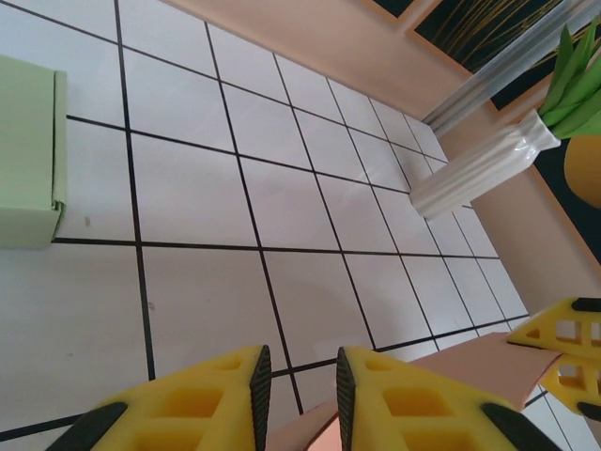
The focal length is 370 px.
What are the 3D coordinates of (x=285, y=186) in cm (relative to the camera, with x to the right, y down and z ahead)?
(-1.3, -4.1, 37.5)

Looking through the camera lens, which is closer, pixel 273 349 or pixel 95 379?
pixel 95 379

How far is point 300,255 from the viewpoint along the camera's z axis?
13.35 inches

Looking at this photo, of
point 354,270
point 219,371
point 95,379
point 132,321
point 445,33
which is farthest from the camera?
point 445,33

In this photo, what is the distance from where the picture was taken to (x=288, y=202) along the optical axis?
366 mm

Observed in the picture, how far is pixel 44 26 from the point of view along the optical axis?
0.290 metres

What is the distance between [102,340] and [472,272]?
1.617 feet

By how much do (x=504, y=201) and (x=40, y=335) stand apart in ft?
2.348

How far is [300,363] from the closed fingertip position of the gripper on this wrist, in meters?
0.200

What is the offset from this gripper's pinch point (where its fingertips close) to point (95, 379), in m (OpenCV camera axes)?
(-0.110, 0.047, 0.103)

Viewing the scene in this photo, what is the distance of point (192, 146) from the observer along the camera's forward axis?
32.3 cm

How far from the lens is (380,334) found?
353mm

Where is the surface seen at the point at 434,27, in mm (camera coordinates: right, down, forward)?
(216, -319, 587)

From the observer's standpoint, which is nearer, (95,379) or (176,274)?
(95,379)

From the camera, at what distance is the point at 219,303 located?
10.41 inches

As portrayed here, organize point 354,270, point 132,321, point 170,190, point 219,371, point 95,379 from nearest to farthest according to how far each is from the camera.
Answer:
point 219,371 → point 95,379 → point 132,321 → point 170,190 → point 354,270

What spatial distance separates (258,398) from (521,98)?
0.787m

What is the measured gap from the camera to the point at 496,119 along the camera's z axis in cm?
71.2

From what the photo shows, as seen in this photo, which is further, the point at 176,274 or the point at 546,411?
the point at 546,411

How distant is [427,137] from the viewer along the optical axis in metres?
0.708

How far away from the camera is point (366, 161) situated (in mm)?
510

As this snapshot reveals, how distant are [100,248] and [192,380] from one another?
19.2cm

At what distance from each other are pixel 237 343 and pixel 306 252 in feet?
0.384

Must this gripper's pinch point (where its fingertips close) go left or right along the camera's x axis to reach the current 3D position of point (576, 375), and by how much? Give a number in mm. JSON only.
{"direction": "right", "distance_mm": 125}

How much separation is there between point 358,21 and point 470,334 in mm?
456

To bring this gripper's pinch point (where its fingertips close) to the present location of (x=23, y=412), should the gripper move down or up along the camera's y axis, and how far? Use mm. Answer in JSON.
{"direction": "down", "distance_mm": 53}

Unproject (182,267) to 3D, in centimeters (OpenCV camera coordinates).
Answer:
(-8.2, 2.8, 26.1)
